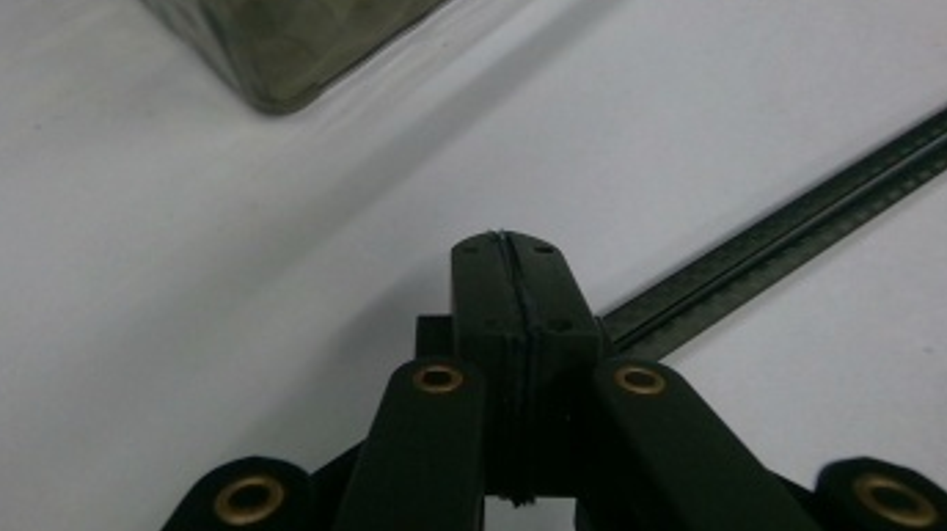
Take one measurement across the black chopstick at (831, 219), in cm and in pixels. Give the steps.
Real size ≈ 1.3 cm
Opposite edges: (811, 187), (843, 238)
Size in pixels = √((843 − 811)² + (238 − 187)²) = 60 px
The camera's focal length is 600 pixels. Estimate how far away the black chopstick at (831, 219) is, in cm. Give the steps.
Depth = focal length × real size ÷ size in pixels = 600 × 1.3 ÷ 60 = 13.0 cm
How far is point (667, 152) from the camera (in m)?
0.139
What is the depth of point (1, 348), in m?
0.119
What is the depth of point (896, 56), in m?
0.151
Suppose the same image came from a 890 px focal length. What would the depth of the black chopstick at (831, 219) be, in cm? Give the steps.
Depth = focal length × real size ÷ size in pixels = 890 × 1.3 ÷ 60 = 19.3 cm
